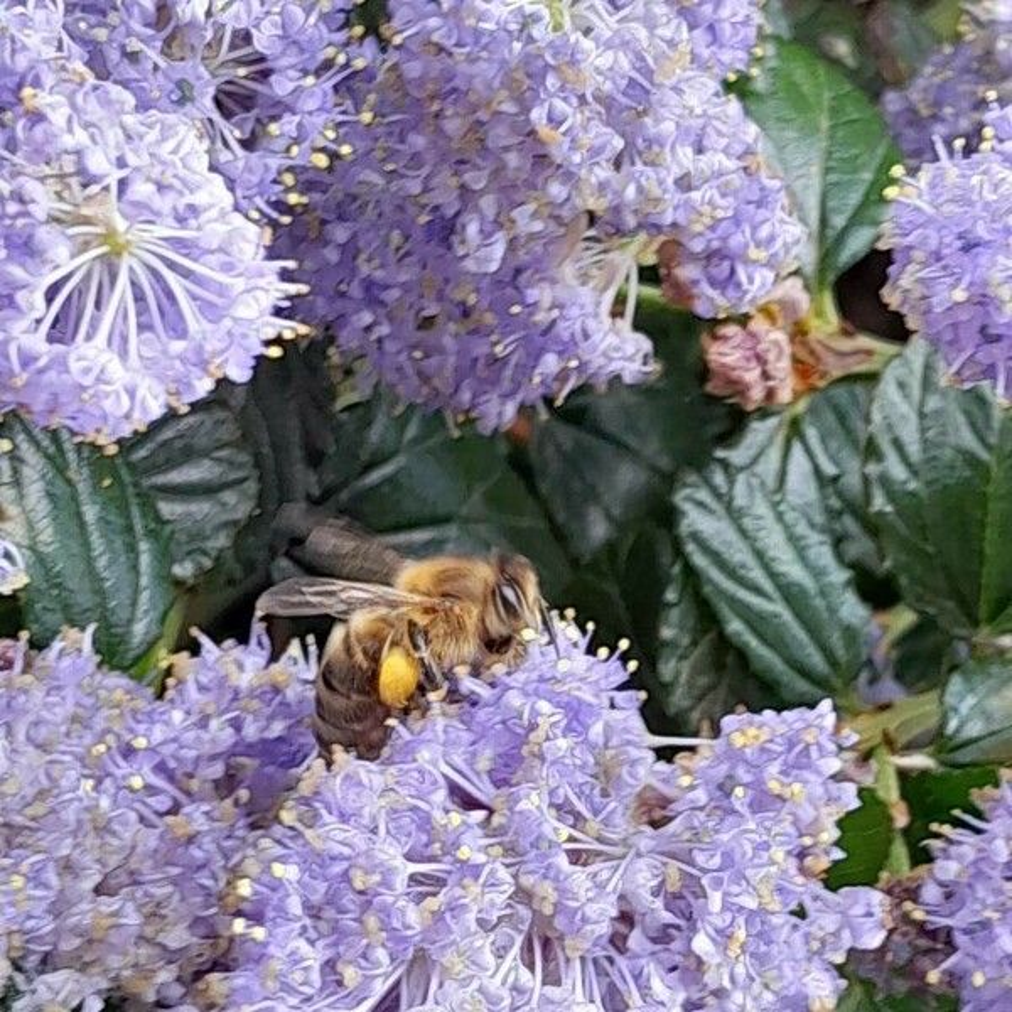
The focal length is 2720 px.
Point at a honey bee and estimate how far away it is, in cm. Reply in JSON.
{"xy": [405, 629], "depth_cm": 13.9}
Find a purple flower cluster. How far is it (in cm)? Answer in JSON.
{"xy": [552, 864], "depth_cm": 13.1}
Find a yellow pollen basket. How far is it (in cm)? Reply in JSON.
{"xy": [398, 677], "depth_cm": 13.8}
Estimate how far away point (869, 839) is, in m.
0.153
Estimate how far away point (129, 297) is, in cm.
13.7
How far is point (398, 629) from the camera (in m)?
0.139
